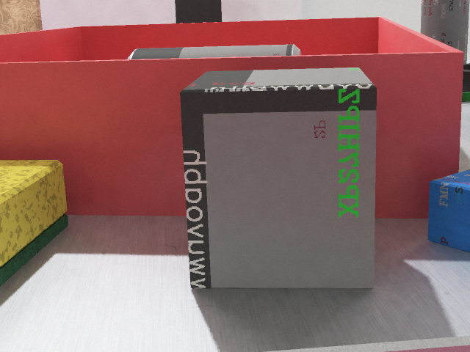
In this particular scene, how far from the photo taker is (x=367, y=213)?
23.6 centimetres

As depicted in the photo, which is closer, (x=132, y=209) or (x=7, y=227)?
(x=7, y=227)

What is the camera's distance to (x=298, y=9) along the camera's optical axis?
19.746ft

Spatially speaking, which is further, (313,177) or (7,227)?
(7,227)

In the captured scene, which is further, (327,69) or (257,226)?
(327,69)

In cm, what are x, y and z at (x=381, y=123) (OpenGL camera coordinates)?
(6.5, 2.3, -31.1)

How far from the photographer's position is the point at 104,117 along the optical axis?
0.329m

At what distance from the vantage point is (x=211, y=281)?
24.7 cm

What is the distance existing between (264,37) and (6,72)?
598 millimetres

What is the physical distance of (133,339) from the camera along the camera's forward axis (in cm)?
21.3

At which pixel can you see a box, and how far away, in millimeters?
[280,179], 236 millimeters

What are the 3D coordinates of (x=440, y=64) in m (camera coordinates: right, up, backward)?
(0.089, 0.048, -0.301)

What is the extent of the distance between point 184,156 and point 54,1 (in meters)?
4.334

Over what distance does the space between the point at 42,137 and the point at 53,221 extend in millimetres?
49

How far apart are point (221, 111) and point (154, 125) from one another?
100mm

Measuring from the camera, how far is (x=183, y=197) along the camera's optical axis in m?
0.333

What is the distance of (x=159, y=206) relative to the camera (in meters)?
0.336

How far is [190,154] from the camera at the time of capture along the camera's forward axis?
0.237m
